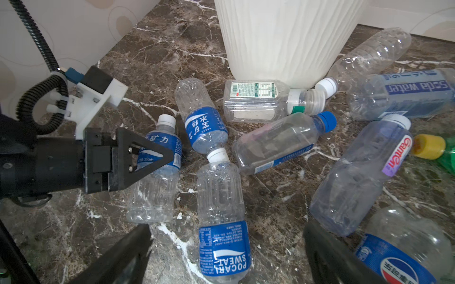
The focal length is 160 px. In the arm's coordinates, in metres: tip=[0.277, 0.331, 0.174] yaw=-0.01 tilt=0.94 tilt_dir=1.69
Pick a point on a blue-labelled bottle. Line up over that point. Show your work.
Blue-labelled bottle: at (225, 253)
Spot straight below the gripper: (240, 228)
Offset right in the image ≈ -0.017 m
Offset up in the image ≈ -0.023 m
Image right, in the arm's axes = (cos(yaw), sin(yaw)) = (cos(-0.01), sin(-0.01)) = (1.000, -0.010)
Image up, in the arm's axes = (-sin(yaw), cos(yaw)) = (0.010, 1.000)
Move = offset right × image right + offset up × image up = -0.017 × (1.000, -0.010) + (-0.023) × (0.010, 1.000) = (-0.017, -0.023) m
Goal = tip + move = (0.277, 0.331) + (-0.017, -0.023) = (0.260, 0.308) m
Length of the move = √((-0.017)² + (-0.023)²) = 0.029 m
Already lined up (within 0.02 m)? 0.029 ≥ 0.02, so no
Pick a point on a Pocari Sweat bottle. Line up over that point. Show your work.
Pocari Sweat bottle: at (204, 125)
Spot straight below the gripper: (240, 228)
Offset right in the image ≈ -0.047 m
Offset up in the image ≈ 0.130 m
Image right, in the arm's axes = (cos(yaw), sin(yaw)) = (cos(-0.01), sin(-0.01)) = (1.000, -0.010)
Image up, in the arm's axes = (-sin(yaw), cos(yaw)) = (0.010, 1.000)
Move = offset right × image right + offset up × image up = -0.047 × (1.000, -0.010) + 0.130 × (0.010, 1.000) = (-0.046, 0.130) m
Goal = tip + move = (0.277, 0.331) + (-0.046, 0.130) = (0.231, 0.461) m
Length of the move = √((-0.046)² + 0.130²) = 0.138 m
Already lined up (within 0.02 m)? 0.138 ≥ 0.02, so no
